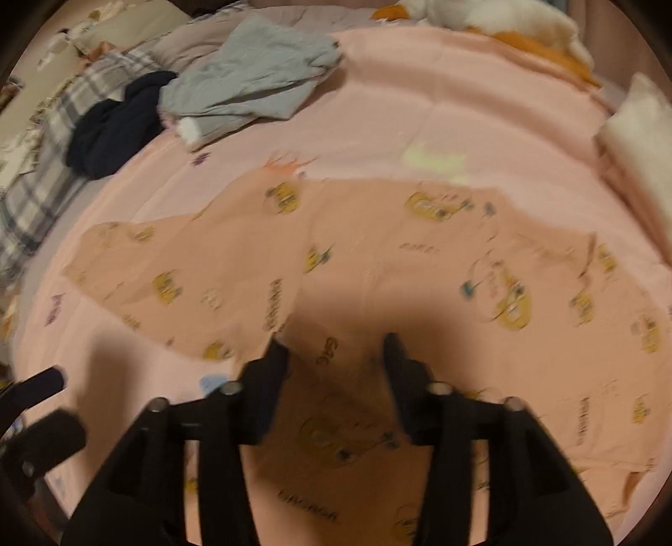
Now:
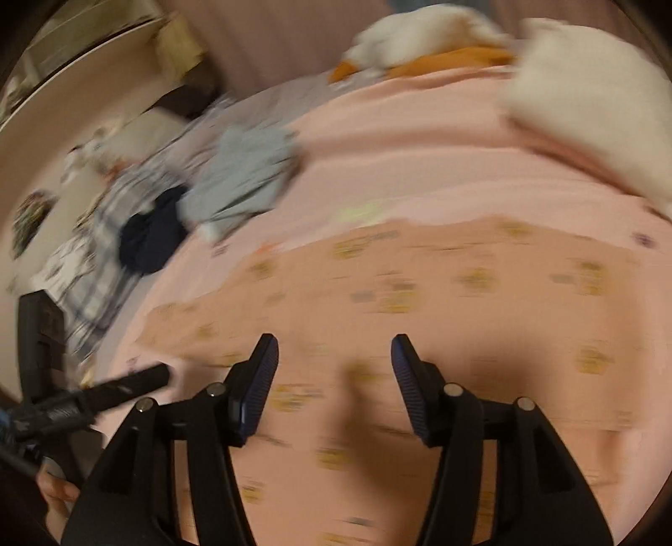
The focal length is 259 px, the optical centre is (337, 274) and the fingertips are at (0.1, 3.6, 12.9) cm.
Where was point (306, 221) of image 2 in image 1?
[345, 147]
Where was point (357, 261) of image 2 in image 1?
[438, 228]
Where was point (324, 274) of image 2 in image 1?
[386, 232]
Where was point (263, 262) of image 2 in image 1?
[277, 186]
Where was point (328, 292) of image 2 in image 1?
[395, 264]
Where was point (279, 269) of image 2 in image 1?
[304, 204]
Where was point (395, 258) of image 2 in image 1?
[493, 242]
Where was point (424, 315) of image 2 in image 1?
[530, 332]
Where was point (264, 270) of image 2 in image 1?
[279, 199]
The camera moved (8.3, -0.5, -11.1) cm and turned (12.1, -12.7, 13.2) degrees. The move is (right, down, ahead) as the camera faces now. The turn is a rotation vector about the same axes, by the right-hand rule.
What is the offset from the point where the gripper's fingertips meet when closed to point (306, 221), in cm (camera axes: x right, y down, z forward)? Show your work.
In image 1: (345, 147)
Lens distortion: small
Without the rotation = (345, 147) rotated by (-12.1, 12.7, -13.2) degrees = (379, 202)
Disparity in x = 379 - 306 = 73 px
Pixels from centre = 379 - 337 = 42 px
Depth = (focal length * move right - pixels from centre * move ahead) / disparity = (259 * 8.3 - 42 * (-11.1)) / 73 = (2149.7 - (-466.2)) / 73 = 2615.9 / 73 = 35.8 cm
Right of the camera ≈ -4.4 cm
Down from the camera ≈ -7.5 cm
Offset = (right, down, depth) - fingertips = (-4.4, -7.5, 35.8) - (0.1, 3.6, 12.9) = (-4.5, -11.1, 22.9) cm
Between the fingers? no
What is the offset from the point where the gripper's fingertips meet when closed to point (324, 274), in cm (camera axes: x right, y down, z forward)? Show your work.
In image 1: (386, 232)
Lens distortion: small
Without the rotation = (386, 232) rotated by (-12.1, 12.7, -13.2) degrees = (442, 268)
Disparity in x = 442 - 324 = 118 px
Pixels from centre = 442 - 337 = 105 px
Depth = (focal length * move right - pixels from centre * move ahead) / disparity = (259 * 8.3 - 105 * (-11.1)) / 118 = (2149.7 - (-1165.5)) / 118 = 3315.2 / 118 = 28.1 cm
Right of the camera = (x - centre x) * depth / focal length = (324 - 337) * 28.1 / 259 = -1.4 cm
Down from the camera = (y - centre y) * depth / focal length = (274 - 274) * 28.1 / 259 = 0.0 cm
Offset = (right, down, depth) - fingertips = (-1.4, 0.0, 28.1) - (0.1, 3.6, 12.9) = (-1.5, -3.6, 15.2) cm
Between the fingers? no
